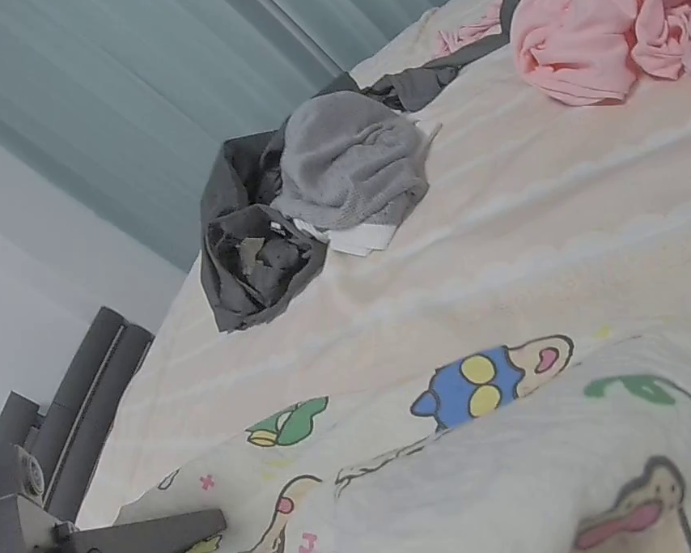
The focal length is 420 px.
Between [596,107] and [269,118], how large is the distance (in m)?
1.703

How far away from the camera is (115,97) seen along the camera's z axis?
72.15 inches

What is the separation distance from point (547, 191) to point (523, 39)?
0.510 feet

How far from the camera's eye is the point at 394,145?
444 millimetres

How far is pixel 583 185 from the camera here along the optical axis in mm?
232

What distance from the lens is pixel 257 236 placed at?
50.6 centimetres

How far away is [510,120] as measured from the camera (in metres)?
0.356

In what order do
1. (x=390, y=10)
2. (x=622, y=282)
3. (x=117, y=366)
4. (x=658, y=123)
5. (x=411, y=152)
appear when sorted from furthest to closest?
(x=117, y=366), (x=390, y=10), (x=411, y=152), (x=658, y=123), (x=622, y=282)

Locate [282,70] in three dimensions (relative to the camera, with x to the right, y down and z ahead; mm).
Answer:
(-259, -804, 1612)

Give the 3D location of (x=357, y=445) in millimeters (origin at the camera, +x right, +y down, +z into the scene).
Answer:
(3, 66, 156)

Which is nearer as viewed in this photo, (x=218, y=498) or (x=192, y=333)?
(x=218, y=498)

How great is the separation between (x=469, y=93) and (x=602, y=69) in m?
0.223

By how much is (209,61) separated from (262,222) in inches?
58.31

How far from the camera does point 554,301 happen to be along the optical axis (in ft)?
0.648

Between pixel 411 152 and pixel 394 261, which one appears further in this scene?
pixel 411 152

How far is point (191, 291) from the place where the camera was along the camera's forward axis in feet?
3.196

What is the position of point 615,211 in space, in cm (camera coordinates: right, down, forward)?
(14.5, -4.1, 20.1)

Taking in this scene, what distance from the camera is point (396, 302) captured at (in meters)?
0.294

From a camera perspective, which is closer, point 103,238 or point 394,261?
point 394,261

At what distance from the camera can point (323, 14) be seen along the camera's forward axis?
1402mm

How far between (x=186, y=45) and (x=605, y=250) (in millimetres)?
1861

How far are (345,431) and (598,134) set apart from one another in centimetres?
25.5

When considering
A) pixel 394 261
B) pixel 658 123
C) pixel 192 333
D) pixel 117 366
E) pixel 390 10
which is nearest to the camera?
pixel 658 123
